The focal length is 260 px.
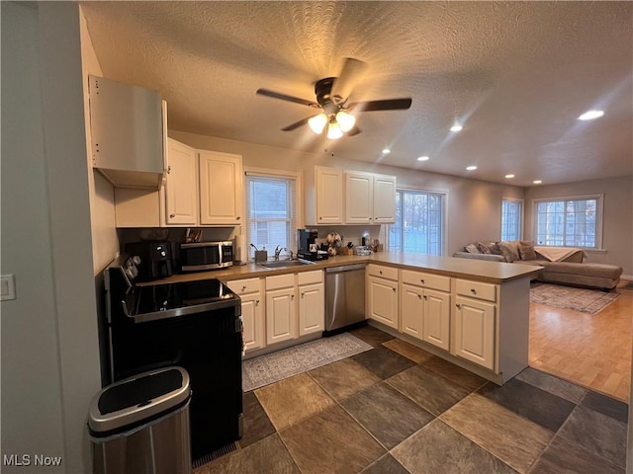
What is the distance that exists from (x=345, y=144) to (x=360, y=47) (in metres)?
1.95

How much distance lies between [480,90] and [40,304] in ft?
10.3

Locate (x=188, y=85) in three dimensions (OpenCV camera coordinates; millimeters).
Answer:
(-968, -1147, 1985)

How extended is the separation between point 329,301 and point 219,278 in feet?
4.38

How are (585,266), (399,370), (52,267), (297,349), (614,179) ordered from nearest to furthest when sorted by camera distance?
(52,267) → (399,370) → (297,349) → (585,266) → (614,179)

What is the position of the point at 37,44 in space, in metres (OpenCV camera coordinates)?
(-1.31, -0.90, 1.23)

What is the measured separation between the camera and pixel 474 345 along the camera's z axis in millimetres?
2314

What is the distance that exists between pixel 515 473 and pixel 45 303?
258 centimetres

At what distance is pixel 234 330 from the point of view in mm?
1683

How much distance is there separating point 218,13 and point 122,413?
1.91m

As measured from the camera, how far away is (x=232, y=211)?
9.26ft

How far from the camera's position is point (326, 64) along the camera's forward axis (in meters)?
1.73

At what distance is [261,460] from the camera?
1.56 meters

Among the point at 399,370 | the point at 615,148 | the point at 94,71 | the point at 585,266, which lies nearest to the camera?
the point at 94,71

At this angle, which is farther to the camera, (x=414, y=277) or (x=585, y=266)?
(x=585, y=266)

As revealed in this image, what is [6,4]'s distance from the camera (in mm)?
1183

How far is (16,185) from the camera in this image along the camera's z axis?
121cm

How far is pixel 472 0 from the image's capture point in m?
1.24

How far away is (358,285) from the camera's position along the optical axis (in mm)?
3359

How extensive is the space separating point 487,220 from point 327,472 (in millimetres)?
6789

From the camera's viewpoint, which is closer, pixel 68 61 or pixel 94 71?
pixel 68 61

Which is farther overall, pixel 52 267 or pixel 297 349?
pixel 297 349

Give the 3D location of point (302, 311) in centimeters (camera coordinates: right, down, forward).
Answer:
(-16, 83, 290)
